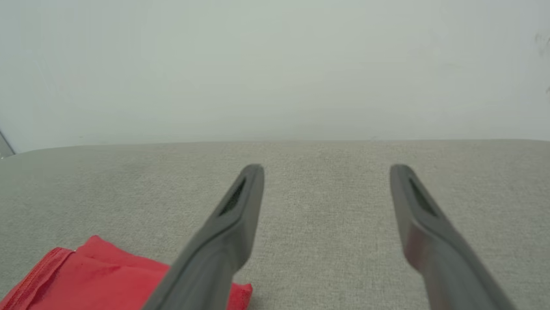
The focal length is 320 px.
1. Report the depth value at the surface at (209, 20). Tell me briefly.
25.9 in.
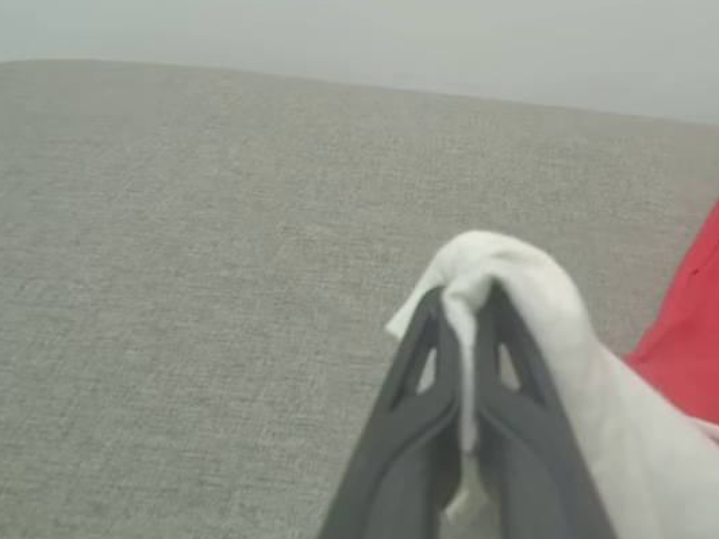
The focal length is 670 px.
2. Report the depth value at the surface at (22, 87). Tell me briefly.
17.8 in.
